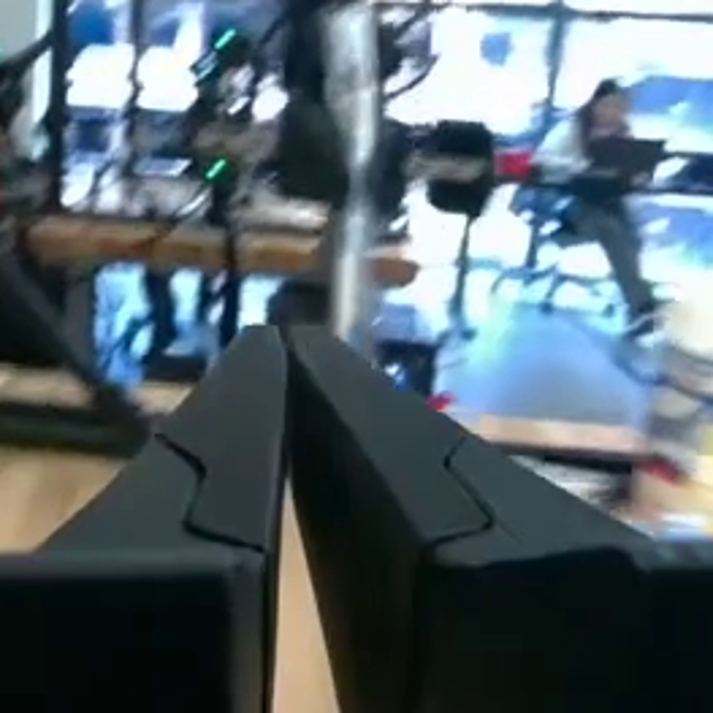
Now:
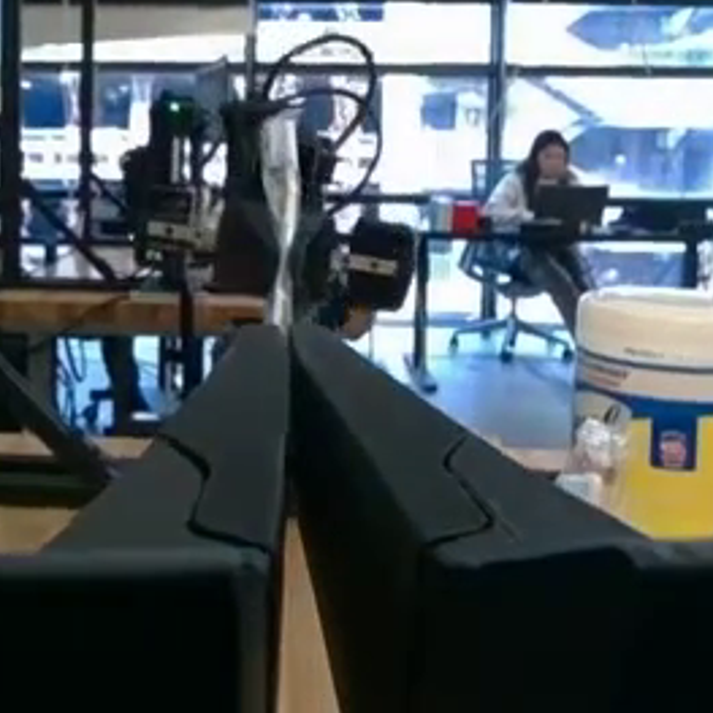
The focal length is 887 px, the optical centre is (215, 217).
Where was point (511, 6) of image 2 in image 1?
out of view
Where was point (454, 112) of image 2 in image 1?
[512, 53]
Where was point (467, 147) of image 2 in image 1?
[523, 93]
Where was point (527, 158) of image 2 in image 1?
[583, 106]
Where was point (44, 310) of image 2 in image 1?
[84, 245]
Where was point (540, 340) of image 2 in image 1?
[584, 291]
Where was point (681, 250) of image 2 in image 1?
out of view
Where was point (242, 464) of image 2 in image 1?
on the gripper
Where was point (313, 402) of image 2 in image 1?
on the gripper
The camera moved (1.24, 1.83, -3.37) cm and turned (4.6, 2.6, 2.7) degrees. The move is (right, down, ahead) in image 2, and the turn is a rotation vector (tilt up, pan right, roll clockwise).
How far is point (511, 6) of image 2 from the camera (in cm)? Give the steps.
Same point in image 1: out of view, so can't triangulate
Depth by eye ≈ 439.8 cm
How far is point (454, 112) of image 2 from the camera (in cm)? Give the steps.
Same point in image 1: (512, 53)
Lens distortion: small
With the camera's turn undone = (512, 53) rotated by (-4.6, -2.6, -2.7) degrees = (458, 115)
Parallax in x = 458 - 454 = 4 px, too small to triangulate
Depth by eye ≈ 445.1 cm
